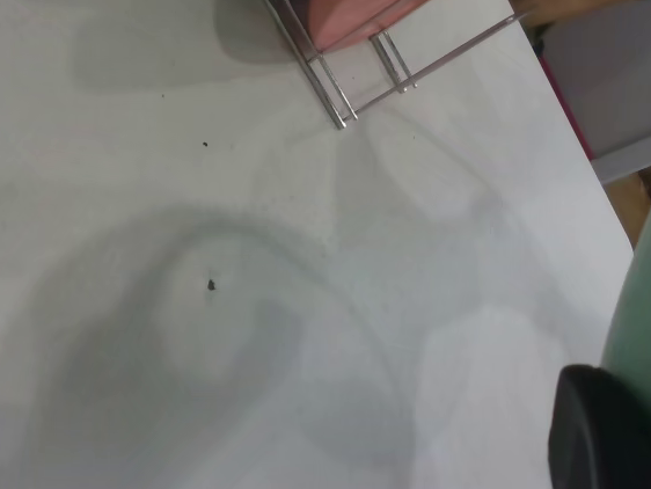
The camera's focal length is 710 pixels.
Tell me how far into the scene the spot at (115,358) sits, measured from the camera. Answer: Its depth is about 24.8 cm.
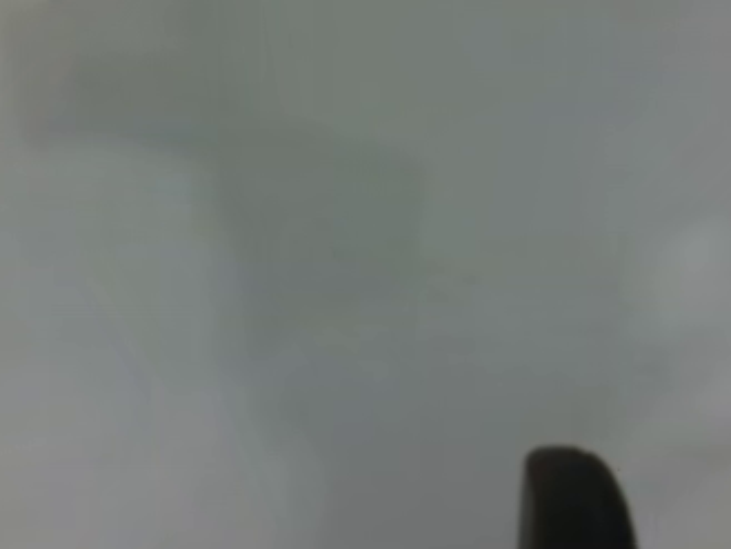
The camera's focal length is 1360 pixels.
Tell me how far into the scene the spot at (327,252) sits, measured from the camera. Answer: Its depth is about 21.2 cm.
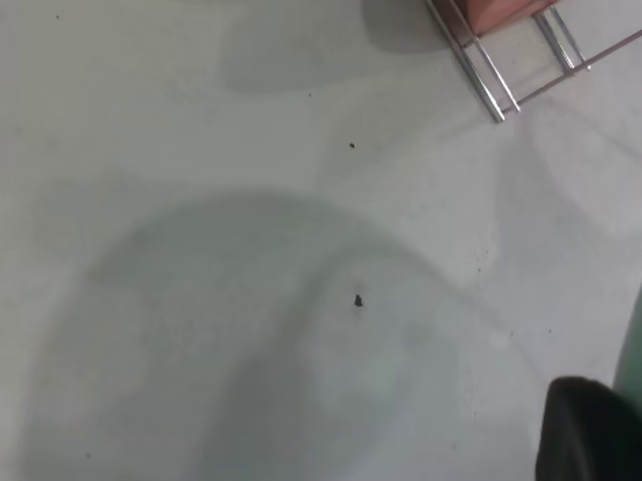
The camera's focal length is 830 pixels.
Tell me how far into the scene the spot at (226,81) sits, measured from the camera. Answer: Its depth is about 30.0 cm.
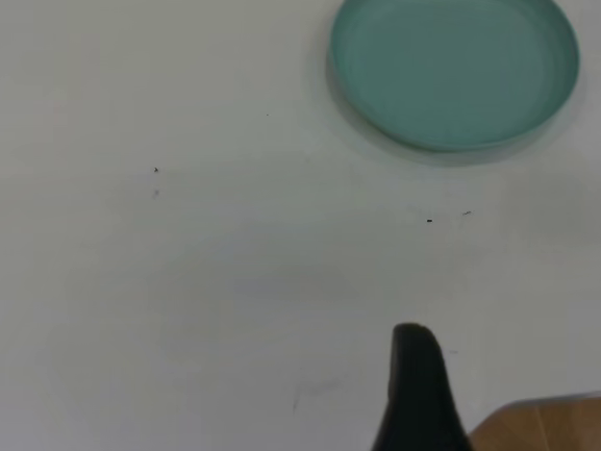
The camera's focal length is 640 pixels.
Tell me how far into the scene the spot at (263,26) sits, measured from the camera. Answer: Its depth is about 55.6 cm.
